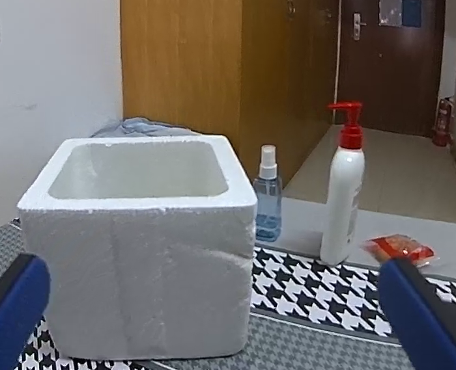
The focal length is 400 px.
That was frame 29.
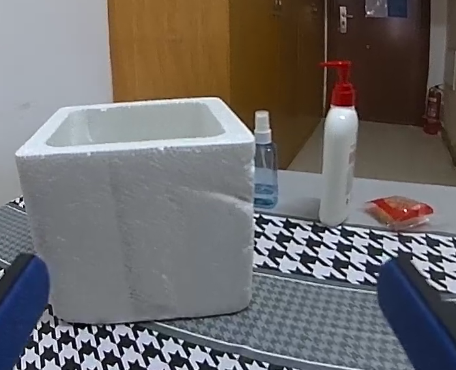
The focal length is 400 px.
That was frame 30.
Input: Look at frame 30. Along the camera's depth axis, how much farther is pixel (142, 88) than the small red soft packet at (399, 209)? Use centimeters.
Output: The offset in depth of pixel (142, 88) relative to the small red soft packet at (399, 209) is 123.8 cm.
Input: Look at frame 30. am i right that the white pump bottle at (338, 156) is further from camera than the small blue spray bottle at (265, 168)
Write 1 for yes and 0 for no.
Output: 0
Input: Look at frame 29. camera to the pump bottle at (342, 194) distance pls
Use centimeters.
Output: Looking through the camera, the pump bottle at (342, 194) is about 44.8 cm away.
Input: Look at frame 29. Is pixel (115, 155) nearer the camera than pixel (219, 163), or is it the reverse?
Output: Comparing pixel (115, 155) with pixel (219, 163), the nearer to the camera is pixel (219, 163).
